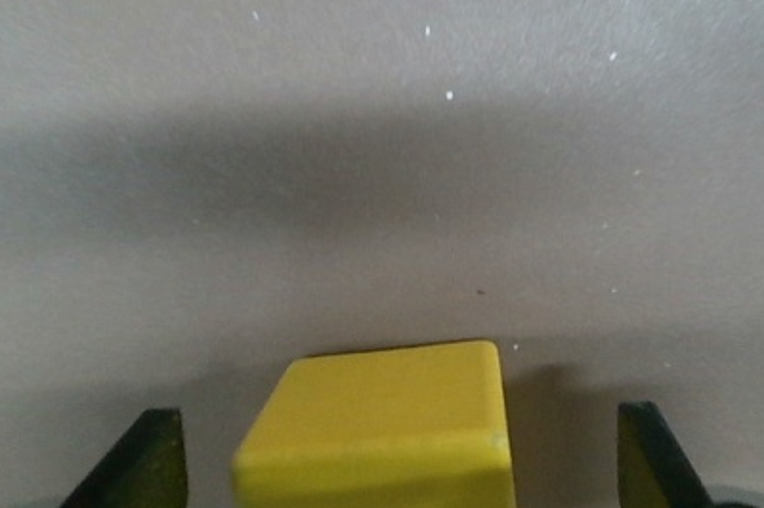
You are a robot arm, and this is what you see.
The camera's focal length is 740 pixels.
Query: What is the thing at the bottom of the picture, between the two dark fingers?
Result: It is a yellow block with slightly rounded edges.
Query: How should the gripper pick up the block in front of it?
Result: Close both fingers on its sides.
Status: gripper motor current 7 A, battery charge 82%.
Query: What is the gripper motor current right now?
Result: The gripper motor current is 7 A.
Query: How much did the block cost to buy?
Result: Can't tell from the photo.
